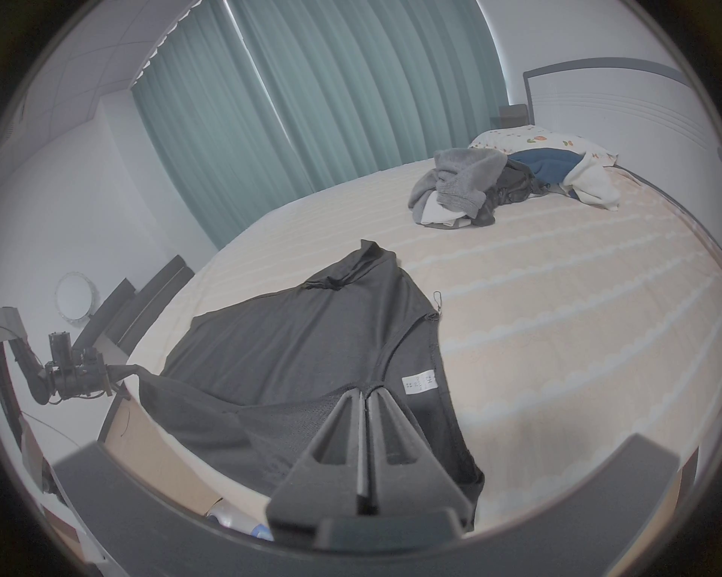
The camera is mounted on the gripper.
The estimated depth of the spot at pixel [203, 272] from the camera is 86 cm.
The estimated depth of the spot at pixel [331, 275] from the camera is 34 cm.
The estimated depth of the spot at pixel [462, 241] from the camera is 32 cm.
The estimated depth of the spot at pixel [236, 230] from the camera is 211 cm.
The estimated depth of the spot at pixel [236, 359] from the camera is 29 cm.
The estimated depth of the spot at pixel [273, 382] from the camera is 23 cm.
